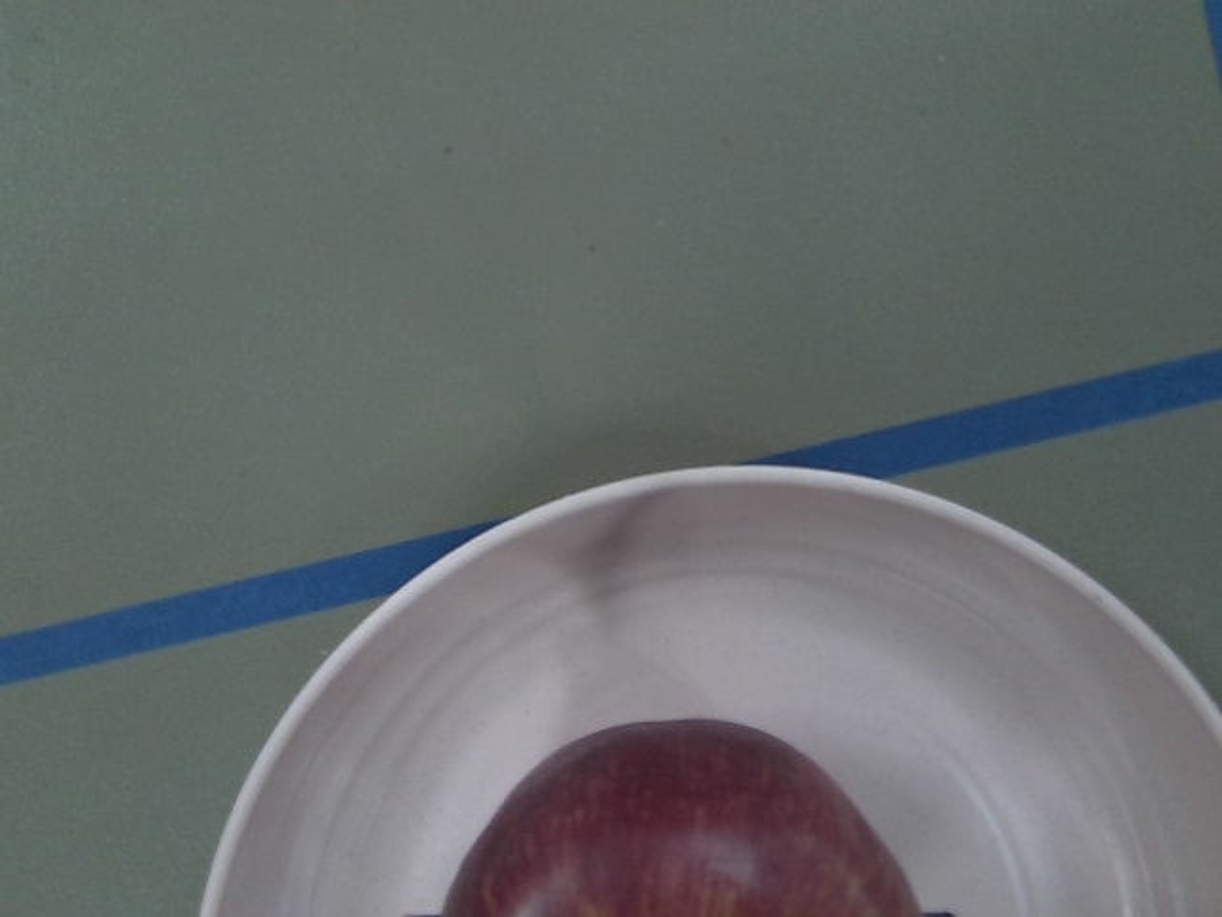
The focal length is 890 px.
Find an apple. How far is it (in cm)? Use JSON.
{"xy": [676, 816], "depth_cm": 13.3}
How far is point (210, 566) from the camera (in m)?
0.184
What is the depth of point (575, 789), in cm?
14.1
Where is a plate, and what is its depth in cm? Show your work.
Location: (1028, 749)
Edge pixels: (302, 692), (1203, 692)
Size in the image = 1203 - 302 = 901 px
Real size ≈ 15.8 cm
Depth = focal length · real size / size in the image = 890 · 15.8 / 901 = 15.6 cm
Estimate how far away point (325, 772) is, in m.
0.164
